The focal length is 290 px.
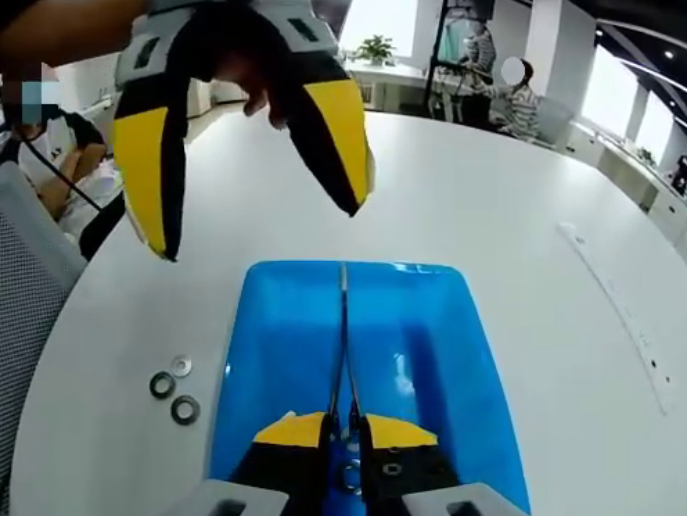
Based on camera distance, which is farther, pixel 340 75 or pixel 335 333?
pixel 335 333

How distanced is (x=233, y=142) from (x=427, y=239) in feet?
1.244

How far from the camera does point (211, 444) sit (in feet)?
0.408

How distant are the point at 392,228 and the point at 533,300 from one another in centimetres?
15.2

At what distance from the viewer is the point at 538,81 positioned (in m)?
2.714

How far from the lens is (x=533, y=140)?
1.631 metres

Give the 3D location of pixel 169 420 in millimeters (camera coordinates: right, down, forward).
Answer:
(-104, 93, 130)

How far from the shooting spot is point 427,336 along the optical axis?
7.07 inches

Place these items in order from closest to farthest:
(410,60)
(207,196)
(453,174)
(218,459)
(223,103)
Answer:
(218,459)
(207,196)
(453,174)
(410,60)
(223,103)

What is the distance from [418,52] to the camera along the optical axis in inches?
124.67

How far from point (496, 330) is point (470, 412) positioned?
95 mm

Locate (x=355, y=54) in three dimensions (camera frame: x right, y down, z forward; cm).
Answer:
(11.0, -213.3, 252.4)

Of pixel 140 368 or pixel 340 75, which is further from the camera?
pixel 140 368

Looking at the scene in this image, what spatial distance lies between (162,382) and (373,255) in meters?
0.191

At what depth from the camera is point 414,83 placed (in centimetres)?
175.6

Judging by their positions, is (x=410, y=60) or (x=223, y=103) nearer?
(x=410, y=60)

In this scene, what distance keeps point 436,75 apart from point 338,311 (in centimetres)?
212.2

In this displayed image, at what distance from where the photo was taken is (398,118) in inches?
24.95

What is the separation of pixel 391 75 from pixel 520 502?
223.3 cm

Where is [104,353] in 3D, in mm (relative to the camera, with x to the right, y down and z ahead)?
(-177, 65, 154)

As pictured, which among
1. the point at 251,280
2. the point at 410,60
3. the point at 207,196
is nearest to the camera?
the point at 251,280

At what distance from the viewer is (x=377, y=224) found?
0.287m

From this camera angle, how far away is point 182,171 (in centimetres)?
8.3
